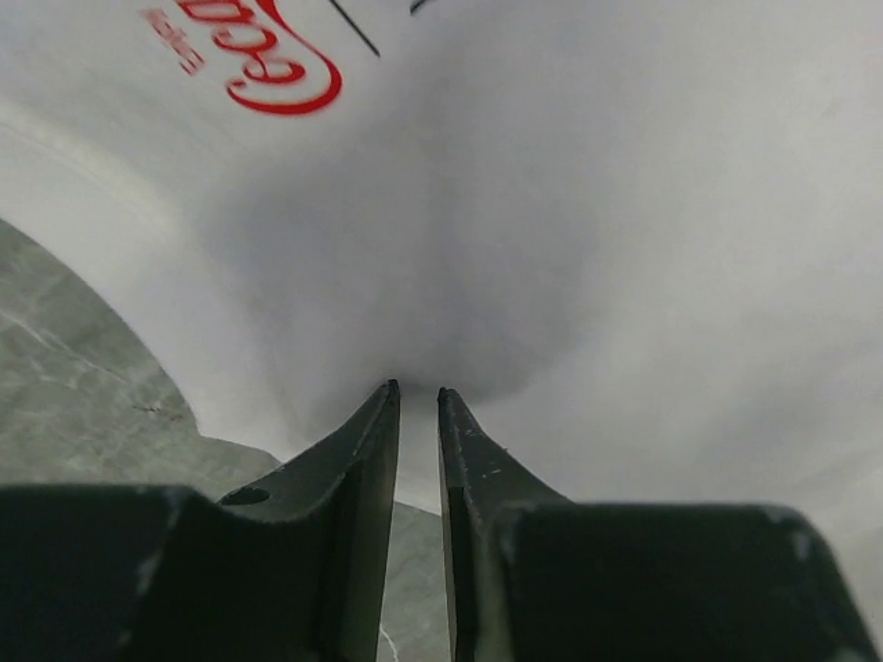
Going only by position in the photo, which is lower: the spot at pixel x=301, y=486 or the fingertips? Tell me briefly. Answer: In the photo, the spot at pixel x=301, y=486 appears lower than the fingertips.
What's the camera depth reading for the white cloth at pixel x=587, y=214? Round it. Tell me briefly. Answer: The camera sees the white cloth at pixel x=587, y=214 at a depth of 5 in.
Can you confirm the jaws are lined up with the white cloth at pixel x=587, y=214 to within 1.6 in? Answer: No
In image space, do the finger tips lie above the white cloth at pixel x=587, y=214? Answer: No.
